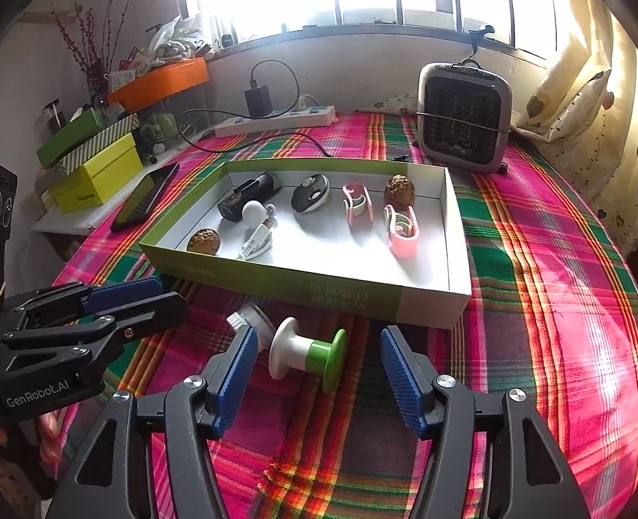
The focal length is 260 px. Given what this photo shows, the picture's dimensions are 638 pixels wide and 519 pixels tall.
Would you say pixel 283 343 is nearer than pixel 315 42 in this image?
Yes

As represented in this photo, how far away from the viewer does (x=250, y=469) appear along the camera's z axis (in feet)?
0.312

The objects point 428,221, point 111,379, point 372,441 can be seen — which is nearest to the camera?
point 372,441

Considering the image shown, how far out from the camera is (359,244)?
0.198 meters

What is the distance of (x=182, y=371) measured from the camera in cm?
13.7

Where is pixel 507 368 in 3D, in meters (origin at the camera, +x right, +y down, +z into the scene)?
(0.112, 0.064, 0.114)

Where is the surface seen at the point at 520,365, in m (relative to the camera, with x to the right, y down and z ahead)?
(0.123, 0.064, 0.112)

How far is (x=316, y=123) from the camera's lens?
43.9 cm

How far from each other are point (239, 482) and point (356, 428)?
0.222 feet

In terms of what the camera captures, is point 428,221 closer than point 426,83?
Yes

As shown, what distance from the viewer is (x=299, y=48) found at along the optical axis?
1.523 ft

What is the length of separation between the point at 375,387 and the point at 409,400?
0.175 feet

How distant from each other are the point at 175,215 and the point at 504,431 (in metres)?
0.269

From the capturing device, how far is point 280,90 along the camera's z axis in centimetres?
54.7

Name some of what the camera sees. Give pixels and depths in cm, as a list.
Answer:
- shallow green box (319, 284): 14.0 cm
- small heater (464, 118): 23.4 cm
- power strip (277, 120): 44.8 cm

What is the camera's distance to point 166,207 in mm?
298

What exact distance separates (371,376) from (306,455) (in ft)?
0.181

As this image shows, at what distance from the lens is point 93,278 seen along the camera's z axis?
216 mm
